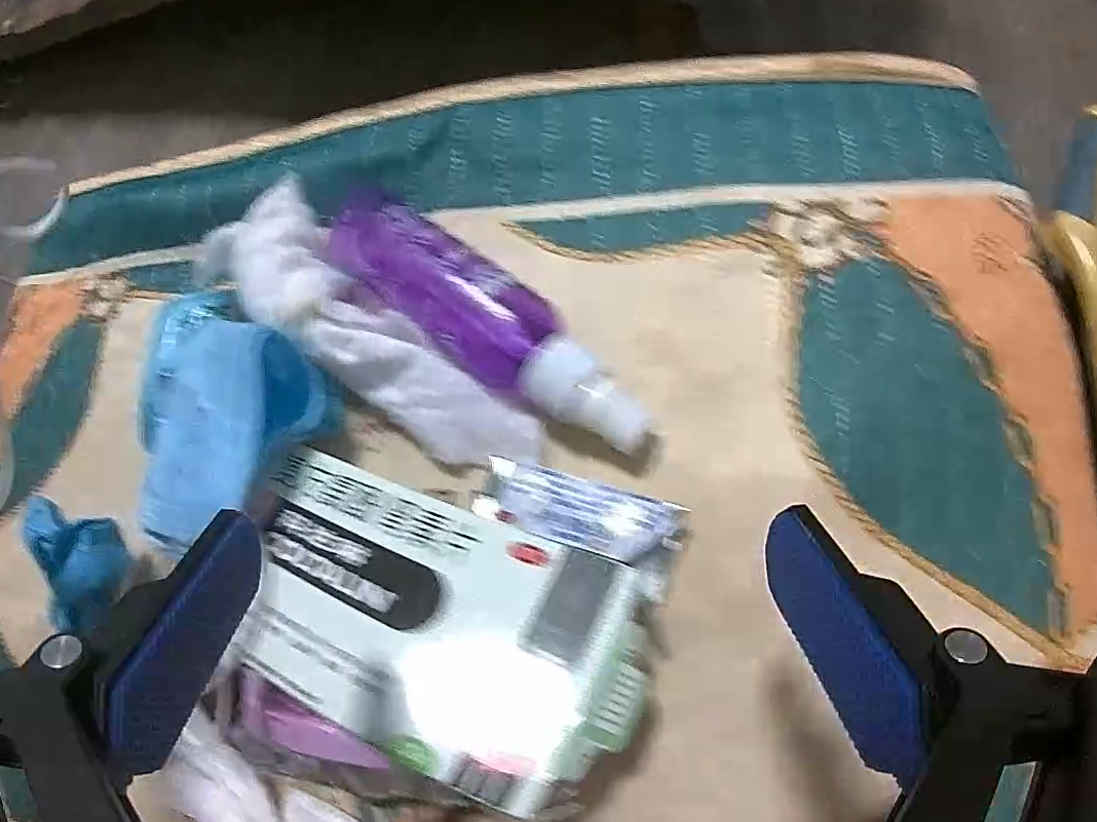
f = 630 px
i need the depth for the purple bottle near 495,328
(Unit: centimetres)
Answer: I'd estimate 18.7 cm.
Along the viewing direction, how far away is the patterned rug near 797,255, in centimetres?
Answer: Estimated at 19.4 cm.
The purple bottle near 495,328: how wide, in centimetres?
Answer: 3.1 cm or so.
